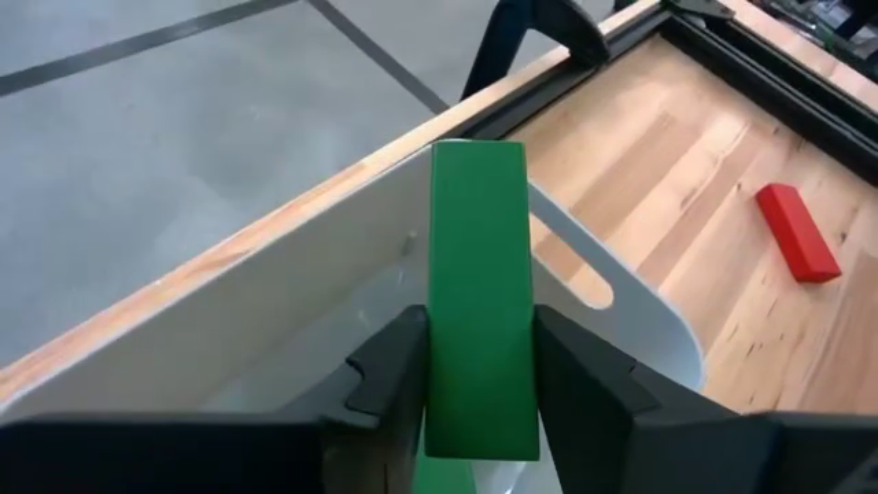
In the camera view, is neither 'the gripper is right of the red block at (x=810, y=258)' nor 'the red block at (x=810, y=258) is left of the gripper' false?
no
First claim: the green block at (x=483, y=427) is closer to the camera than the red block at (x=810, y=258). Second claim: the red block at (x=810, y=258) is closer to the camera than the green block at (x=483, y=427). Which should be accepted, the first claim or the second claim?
the first claim
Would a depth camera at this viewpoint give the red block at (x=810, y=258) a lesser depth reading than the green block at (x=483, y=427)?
no
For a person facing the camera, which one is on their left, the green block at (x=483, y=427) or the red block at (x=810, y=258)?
the red block
